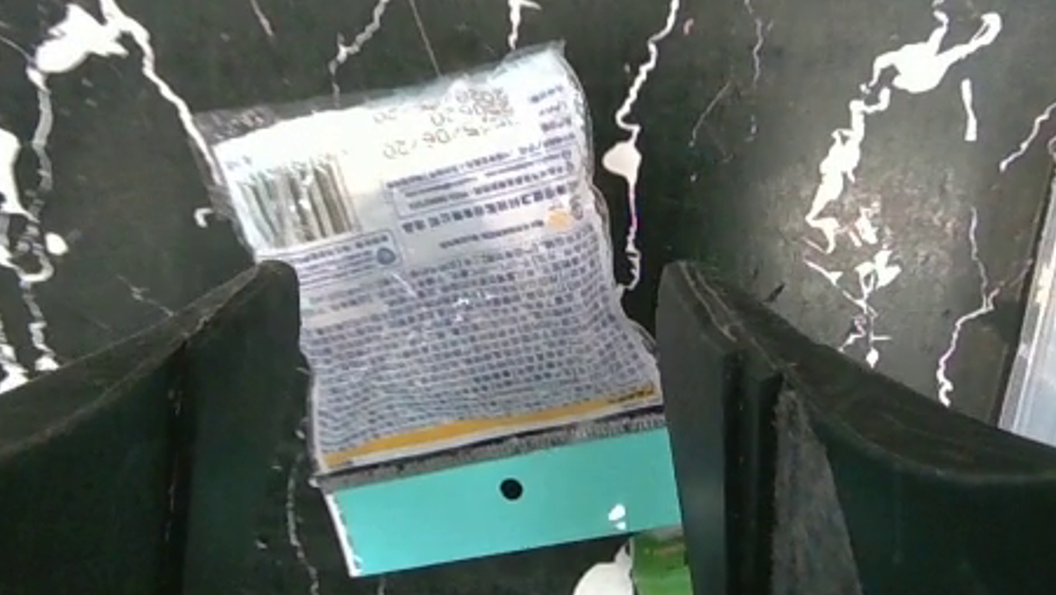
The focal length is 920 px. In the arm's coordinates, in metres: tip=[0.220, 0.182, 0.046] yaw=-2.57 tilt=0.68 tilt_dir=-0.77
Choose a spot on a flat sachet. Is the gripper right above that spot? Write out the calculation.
Flat sachet: at (443, 249)
Going straight down, the gripper lands at: (499, 241)
Gap right in the image ≈ -0.011 m
Gap up in the image ≈ -0.002 m
Image right, in the arm's axes = (cos(yaw), sin(yaw)) = (cos(-2.57), sin(-2.57)) = (-0.841, -0.541)
Image up, in the arm's axes = (-sin(yaw), cos(yaw)) = (0.541, -0.841)
Move = gap right × image right + gap up × image up = -0.011 × (-0.841, -0.541) + (-0.002) × (0.541, -0.841) = (0.008, 0.008) m
Goal = tip + move = (0.220, 0.182) + (0.008, 0.008) = (0.228, 0.190) m
Length of the move = √(0.008² + 0.008²) = 0.011 m
Lined up (within 0.02 m)? 0.011 < 0.02, so yes
